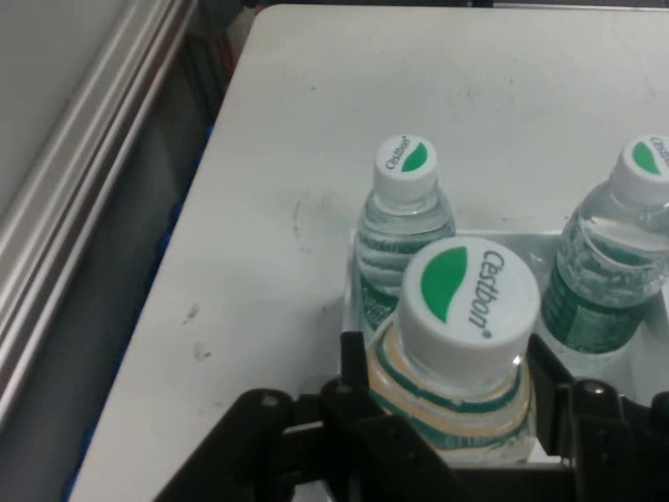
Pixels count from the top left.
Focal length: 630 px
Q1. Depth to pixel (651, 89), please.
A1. Pixel (651, 89) has a depth from the camera of 59.7 centimetres.

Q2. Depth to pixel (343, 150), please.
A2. Pixel (343, 150) has a depth from the camera of 59.4 centimetres.

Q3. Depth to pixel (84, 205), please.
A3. Pixel (84, 205) has a depth from the camera of 67.3 centimetres.

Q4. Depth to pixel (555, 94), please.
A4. Pixel (555, 94) has a depth from the camera of 60.7 centimetres.

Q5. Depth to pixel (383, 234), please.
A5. Pixel (383, 234) has a depth from the camera of 35.2 centimetres.

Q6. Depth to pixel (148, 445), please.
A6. Pixel (148, 445) has a depth from the camera of 44.7 centimetres.

